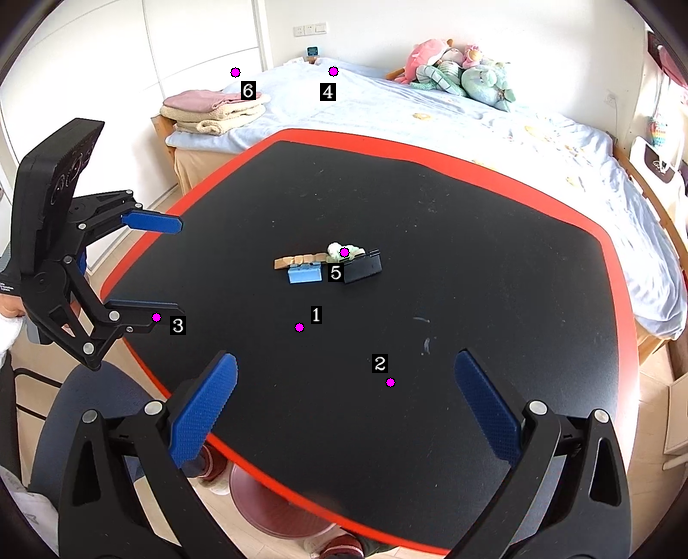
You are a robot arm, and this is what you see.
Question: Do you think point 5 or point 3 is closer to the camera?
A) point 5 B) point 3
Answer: B

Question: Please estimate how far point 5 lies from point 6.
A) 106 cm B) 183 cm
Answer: B

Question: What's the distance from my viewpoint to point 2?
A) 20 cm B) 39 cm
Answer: A

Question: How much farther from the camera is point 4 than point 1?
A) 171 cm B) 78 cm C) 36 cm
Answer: B

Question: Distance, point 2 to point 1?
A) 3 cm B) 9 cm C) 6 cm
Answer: B

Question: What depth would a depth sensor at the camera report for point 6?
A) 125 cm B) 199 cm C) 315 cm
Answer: A

